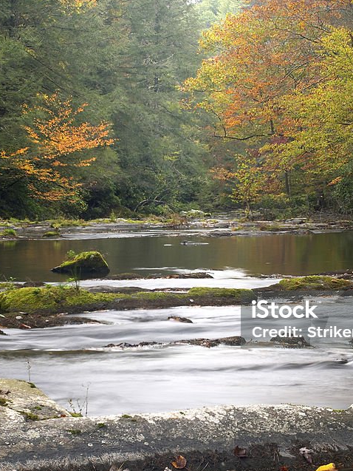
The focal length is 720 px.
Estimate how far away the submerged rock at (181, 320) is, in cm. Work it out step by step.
Edges: (167, 317), (192, 321)
Actual span ≈ 36.3 cm
Span in the image = √((192 - 167)² + (321 - 317)²) = 25 px
Distance = focal length × actual span / span in the image = 720 × 36.3 / 25 = 1045.4 cm
